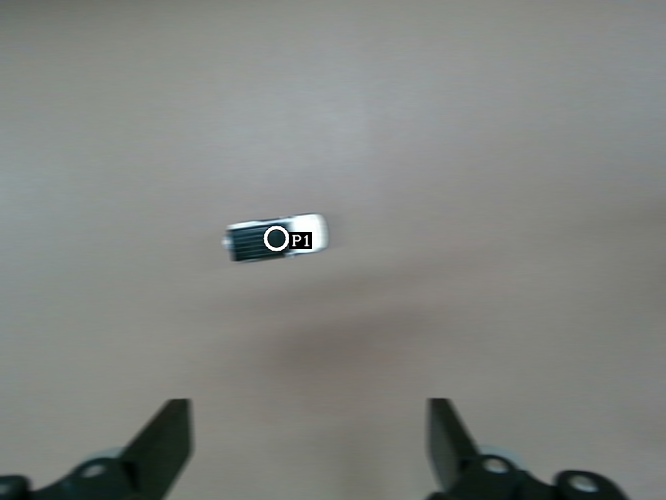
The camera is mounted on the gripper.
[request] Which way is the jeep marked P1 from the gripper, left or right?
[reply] Left
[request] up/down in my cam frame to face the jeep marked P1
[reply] Up
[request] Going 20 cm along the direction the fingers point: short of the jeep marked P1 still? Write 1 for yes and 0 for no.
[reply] 1
